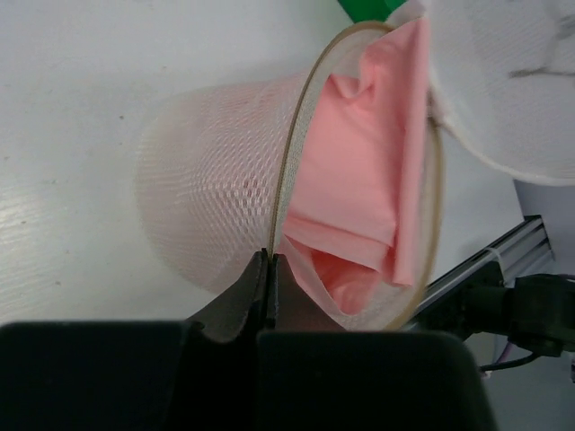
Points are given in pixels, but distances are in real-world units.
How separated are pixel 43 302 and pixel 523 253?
2.266 ft

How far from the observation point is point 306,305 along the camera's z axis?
8.9cm

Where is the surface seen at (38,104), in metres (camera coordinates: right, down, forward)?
(-0.191, -0.087, 0.267)

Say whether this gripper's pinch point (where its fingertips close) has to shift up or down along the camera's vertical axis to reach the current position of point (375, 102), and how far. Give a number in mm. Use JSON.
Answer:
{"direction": "up", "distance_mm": 82}

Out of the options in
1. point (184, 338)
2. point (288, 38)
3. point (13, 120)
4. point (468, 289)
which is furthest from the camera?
point (468, 289)

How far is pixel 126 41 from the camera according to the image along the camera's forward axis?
30.6cm

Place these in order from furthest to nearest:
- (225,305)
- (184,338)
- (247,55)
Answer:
(247,55), (225,305), (184,338)

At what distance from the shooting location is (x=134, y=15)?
31.2 centimetres

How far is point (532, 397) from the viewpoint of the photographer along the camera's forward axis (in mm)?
577

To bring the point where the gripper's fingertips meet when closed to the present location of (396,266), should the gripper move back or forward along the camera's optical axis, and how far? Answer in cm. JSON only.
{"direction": "forward", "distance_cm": 4.2}

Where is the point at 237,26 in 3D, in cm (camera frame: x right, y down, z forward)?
(-5.1, -20.1, 36.7)

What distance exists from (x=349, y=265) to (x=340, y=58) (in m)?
0.11

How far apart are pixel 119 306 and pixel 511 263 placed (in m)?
0.60

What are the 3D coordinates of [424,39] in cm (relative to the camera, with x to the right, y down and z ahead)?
(7.1, -9.2, 18.0)

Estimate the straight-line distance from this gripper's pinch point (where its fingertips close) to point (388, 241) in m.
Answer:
0.07

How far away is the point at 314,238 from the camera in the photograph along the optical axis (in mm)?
183

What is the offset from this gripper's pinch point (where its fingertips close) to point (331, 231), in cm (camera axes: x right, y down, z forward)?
(3.0, -1.1, 3.7)

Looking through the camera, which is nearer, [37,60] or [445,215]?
[37,60]

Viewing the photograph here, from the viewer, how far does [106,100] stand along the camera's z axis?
29.3 cm

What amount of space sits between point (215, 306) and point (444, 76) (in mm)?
184

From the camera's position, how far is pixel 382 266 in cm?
19.4

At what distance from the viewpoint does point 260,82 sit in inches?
14.63

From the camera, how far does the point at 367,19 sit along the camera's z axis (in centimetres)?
43.6

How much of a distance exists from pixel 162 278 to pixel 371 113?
0.710 feet

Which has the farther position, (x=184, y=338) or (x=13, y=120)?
(x=13, y=120)

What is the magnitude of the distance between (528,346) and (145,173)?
0.45 meters

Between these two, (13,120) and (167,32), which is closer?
(13,120)
